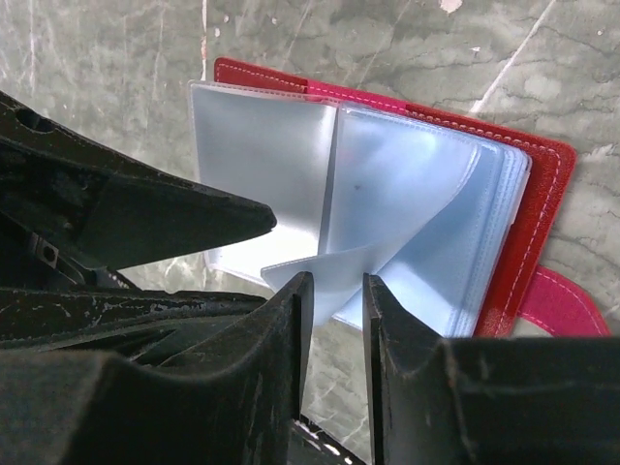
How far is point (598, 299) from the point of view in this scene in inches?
4.96

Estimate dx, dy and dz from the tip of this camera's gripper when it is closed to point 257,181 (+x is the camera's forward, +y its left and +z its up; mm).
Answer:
(36, 32, 40)

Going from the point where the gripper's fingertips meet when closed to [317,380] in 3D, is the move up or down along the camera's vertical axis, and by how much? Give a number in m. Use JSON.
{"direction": "down", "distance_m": 0.063}

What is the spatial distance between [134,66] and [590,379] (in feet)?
0.881

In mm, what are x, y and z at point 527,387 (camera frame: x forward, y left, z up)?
(30, -16, -12)

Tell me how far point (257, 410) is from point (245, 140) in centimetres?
12.8

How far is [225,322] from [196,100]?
92 mm

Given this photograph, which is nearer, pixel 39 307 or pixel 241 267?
pixel 39 307

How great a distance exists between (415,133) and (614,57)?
0.201 feet

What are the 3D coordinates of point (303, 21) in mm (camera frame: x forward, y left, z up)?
(165, 2, 83)

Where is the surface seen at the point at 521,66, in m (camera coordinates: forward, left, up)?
(0.120, -0.064, 0.050)

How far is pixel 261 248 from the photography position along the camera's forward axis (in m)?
0.208

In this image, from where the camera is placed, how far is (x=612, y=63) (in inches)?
4.15

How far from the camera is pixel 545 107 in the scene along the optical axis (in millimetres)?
119

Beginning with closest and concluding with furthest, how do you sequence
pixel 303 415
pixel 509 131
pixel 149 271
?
pixel 509 131 → pixel 303 415 → pixel 149 271

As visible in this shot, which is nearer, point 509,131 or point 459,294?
point 509,131

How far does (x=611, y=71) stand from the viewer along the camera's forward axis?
0.348 feet

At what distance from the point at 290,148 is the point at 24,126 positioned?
8.7 cm

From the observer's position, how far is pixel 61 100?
314 mm

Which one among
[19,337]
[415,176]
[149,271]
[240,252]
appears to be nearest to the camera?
[19,337]

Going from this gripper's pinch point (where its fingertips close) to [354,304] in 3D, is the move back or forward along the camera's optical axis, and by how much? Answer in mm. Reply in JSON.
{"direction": "forward", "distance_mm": 44}

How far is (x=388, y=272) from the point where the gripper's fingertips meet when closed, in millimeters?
28

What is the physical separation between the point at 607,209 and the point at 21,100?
0.410 meters

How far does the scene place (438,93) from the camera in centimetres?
13.9

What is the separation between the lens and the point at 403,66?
0.144 meters

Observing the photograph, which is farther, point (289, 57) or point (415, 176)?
point (289, 57)

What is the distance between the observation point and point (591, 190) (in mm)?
118
